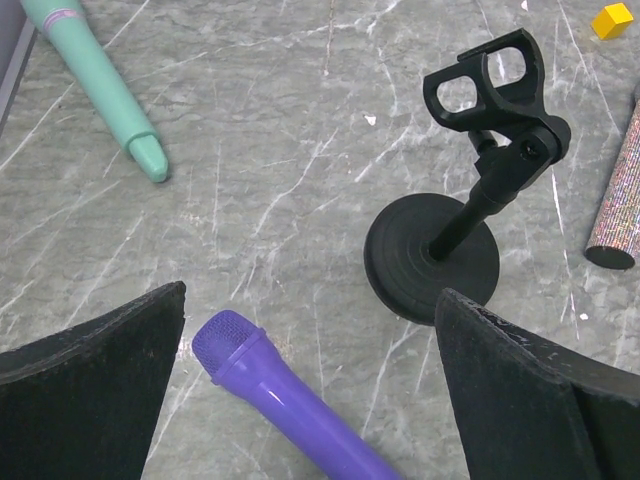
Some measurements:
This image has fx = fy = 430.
the teal-green microphone at x=55, y=20 offset from gripper (L/R)	Left by 241 millimetres.
remaining stroke from the gripper tips to the teal-green microphone at x=55, y=20	315 millimetres.
end effector approach offset of the purple microphone at x=238, y=355	40 millimetres.
